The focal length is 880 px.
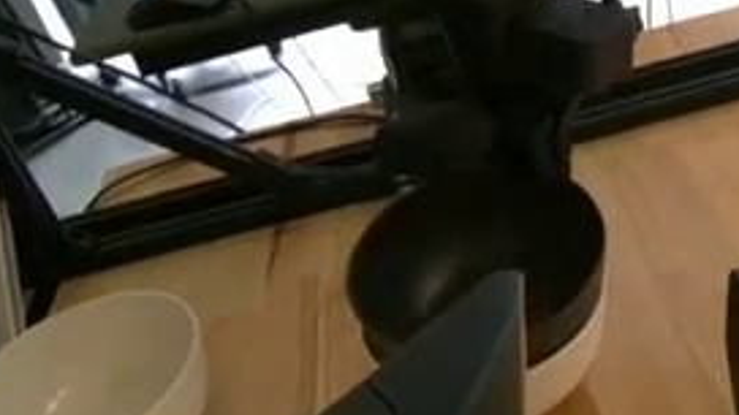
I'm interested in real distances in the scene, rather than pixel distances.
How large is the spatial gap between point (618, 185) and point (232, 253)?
33.0cm

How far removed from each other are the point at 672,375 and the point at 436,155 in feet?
0.694

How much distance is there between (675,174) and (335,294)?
0.937 feet

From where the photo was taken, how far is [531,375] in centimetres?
47.3

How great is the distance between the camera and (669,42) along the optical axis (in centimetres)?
86.7

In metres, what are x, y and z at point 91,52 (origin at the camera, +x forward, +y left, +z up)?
(1.116, 0.319, 0.184)

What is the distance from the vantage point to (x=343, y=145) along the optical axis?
2.905ft

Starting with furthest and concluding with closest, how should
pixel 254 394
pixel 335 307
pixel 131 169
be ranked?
1. pixel 131 169
2. pixel 335 307
3. pixel 254 394

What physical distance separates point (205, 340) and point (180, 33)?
513 mm

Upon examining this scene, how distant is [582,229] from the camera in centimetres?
51.3

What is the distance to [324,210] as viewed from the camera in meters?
0.805

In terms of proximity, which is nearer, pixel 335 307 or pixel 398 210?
pixel 398 210

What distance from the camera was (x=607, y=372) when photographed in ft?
1.798

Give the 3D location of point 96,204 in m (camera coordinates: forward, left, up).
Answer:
(0.909, 0.251, 0.005)

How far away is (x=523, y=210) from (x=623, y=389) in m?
0.127

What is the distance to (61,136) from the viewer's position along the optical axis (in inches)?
106.40

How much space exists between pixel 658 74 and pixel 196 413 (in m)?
0.499

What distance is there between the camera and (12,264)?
2.544 feet

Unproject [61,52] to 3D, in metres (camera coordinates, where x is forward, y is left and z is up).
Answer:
(0.773, 0.243, 0.127)

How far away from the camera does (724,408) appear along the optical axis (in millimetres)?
497

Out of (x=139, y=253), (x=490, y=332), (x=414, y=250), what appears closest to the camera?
(x=490, y=332)

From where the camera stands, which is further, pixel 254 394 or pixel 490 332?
pixel 254 394

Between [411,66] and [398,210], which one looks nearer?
[398,210]
